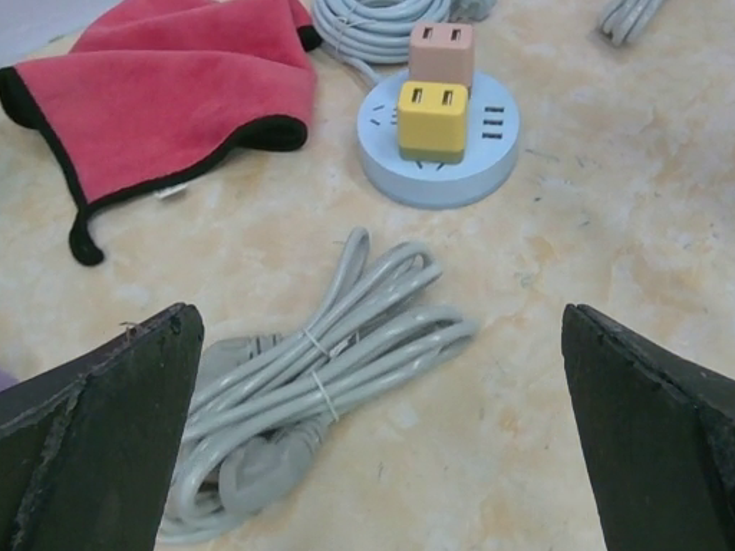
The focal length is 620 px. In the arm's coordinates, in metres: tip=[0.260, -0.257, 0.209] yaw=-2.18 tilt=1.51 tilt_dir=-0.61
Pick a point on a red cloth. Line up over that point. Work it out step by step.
Red cloth: pixel (180, 83)
Where the gripper would land: (418, 516)
Offset right in the picture ≈ -0.162 m
Offset up in the picture ≈ 0.292 m
Picture right, in the arm's axes = (cos(yaw), sin(yaw)) = (cos(-2.18), sin(-2.18)) = (-0.572, -0.820)
Picture up, in the arm's axes = (-sin(yaw), cos(yaw)) = (0.820, -0.572)
Move = offset right * picture right + offset up * picture up = -0.162 * (-0.572, -0.820) + 0.292 * (0.820, -0.572) = (0.332, -0.034) m
Target = tip + move = (0.260, -0.257) + (0.332, -0.034) = (0.592, -0.291) m
Distance to move = sqrt(0.332^2 + (-0.034)^2) = 0.334 m
Lined up already (within 0.02 m)? 0.334 >= 0.02, so no
